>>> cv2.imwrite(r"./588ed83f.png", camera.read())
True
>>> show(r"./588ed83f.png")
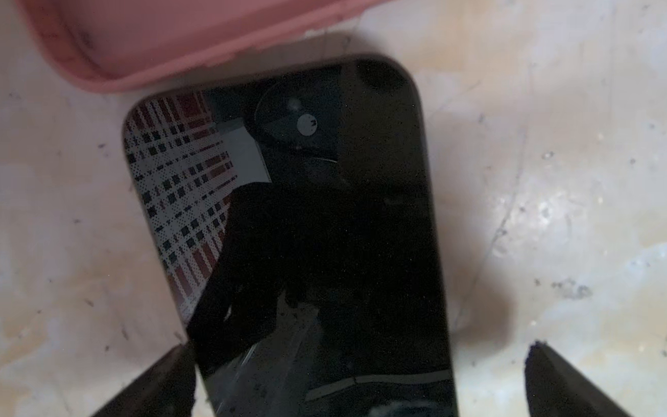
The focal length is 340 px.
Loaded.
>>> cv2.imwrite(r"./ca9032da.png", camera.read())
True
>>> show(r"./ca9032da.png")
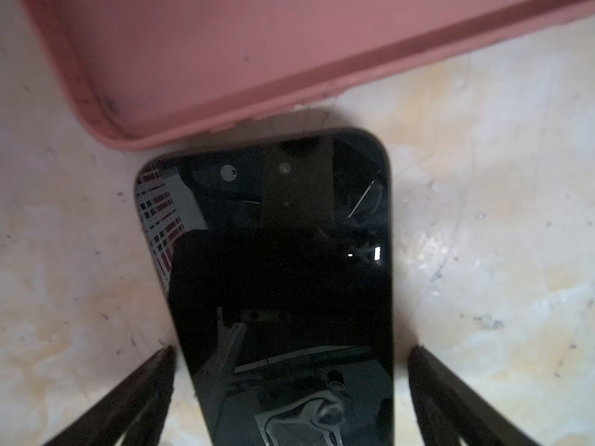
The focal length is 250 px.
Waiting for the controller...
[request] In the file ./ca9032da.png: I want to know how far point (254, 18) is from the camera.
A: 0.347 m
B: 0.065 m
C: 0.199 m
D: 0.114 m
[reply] B
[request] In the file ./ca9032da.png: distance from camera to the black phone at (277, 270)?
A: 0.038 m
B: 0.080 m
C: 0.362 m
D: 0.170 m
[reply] B
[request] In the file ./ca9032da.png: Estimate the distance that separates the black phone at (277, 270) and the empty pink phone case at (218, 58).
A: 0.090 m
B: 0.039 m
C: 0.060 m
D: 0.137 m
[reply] C
